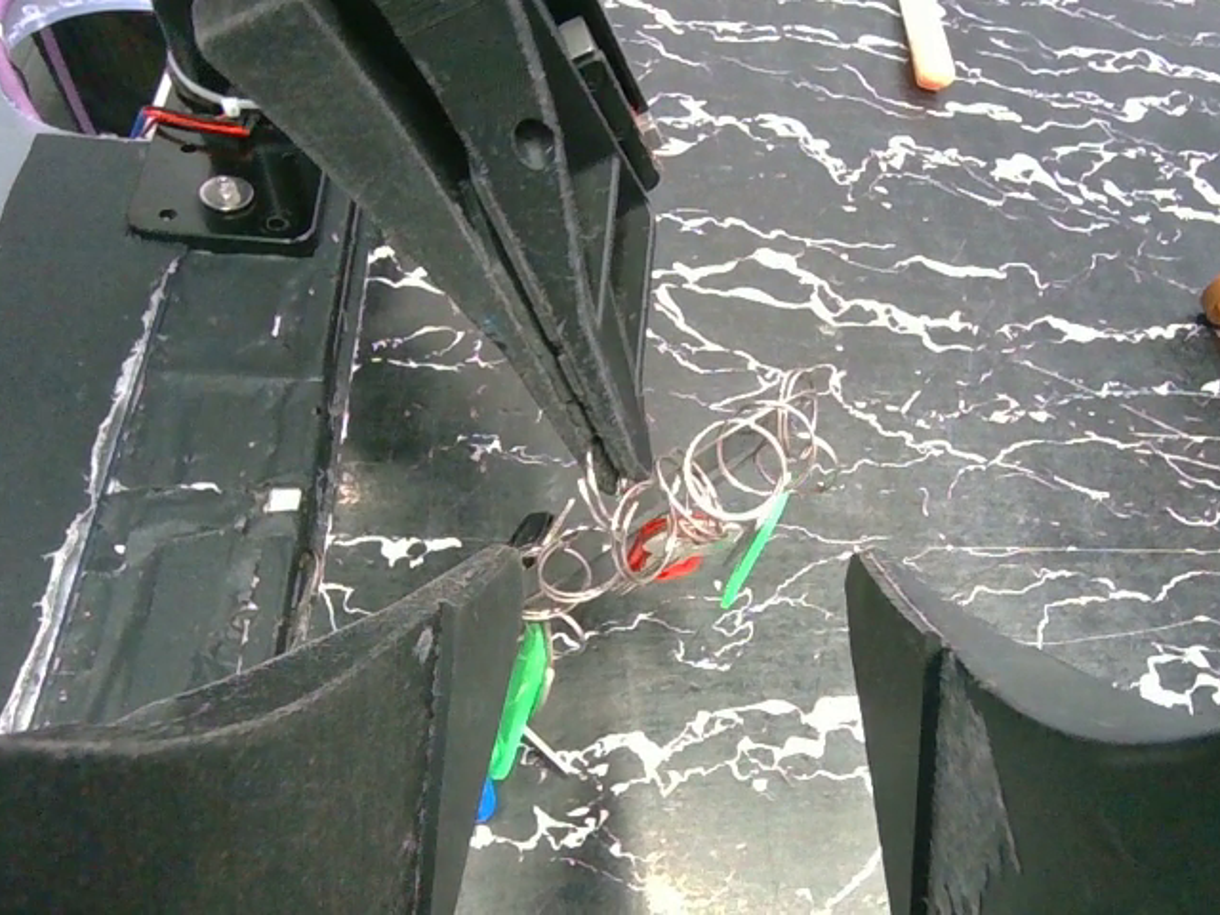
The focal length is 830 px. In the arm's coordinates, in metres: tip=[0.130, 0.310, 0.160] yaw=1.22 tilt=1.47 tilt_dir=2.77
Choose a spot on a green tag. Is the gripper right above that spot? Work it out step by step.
Green tag: at (753, 551)
Going straight down, the gripper lands at: (597, 765)
Gap right in the image ≈ 0.054 m
Gap up in the image ≈ 0.080 m
Image right, in the arm's axes = (cos(yaw), sin(yaw)) = (cos(1.22), sin(1.22)) = (0.344, 0.939)
Image up, in the arm's axes = (-sin(yaw), cos(yaw)) = (-0.939, 0.344)
Move = gap right × image right + gap up × image up = 0.054 × (0.344, 0.939) + 0.080 × (-0.939, 0.344) = (-0.057, 0.078) m
Goal = tip + move = (0.130, 0.310) + (-0.057, 0.078) = (0.073, 0.388) m
Length of the move = √((-0.057)² + 0.078²) = 0.097 m
Lined up (within 0.02 m)? 0.097 ≥ 0.02, so no
